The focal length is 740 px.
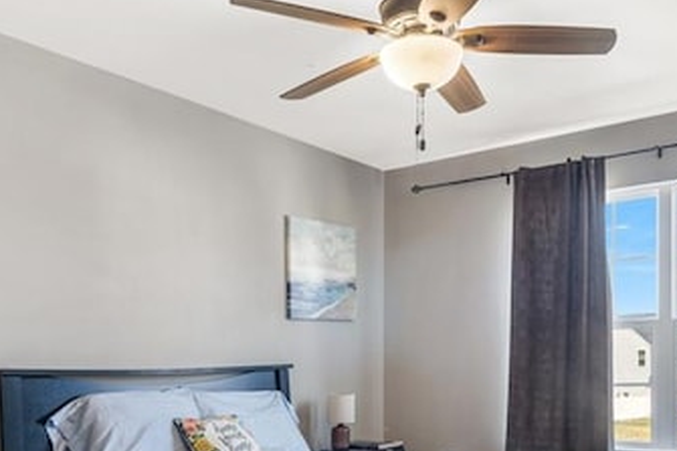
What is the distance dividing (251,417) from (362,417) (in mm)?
1500

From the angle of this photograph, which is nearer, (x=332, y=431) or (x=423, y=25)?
(x=423, y=25)

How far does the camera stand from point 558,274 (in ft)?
14.3

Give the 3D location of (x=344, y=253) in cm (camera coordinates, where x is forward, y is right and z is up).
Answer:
(516, 5, -20)

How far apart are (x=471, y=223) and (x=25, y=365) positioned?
9.31 feet

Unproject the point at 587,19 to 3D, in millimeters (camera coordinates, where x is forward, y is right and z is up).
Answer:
(3020, 1020, 841)

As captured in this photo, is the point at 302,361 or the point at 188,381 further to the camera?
the point at 302,361

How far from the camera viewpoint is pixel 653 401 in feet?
13.4

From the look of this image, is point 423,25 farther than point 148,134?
No

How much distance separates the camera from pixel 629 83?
12.2 feet

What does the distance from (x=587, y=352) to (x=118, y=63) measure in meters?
2.92

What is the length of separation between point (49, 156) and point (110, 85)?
0.50m

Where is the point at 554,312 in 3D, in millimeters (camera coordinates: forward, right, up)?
(4356, 1308, -524)

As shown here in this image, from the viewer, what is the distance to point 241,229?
14.8 feet

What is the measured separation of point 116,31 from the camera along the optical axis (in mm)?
3449

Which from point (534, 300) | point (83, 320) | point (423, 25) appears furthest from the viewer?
point (534, 300)

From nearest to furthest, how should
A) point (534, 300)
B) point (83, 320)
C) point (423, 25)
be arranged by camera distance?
point (423, 25) → point (83, 320) → point (534, 300)

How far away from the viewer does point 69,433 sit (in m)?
3.39

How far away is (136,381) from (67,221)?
842mm

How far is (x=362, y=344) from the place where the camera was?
17.3 ft

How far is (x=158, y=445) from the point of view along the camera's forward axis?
3462 mm

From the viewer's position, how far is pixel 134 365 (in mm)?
3905

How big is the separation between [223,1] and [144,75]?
1.02 metres
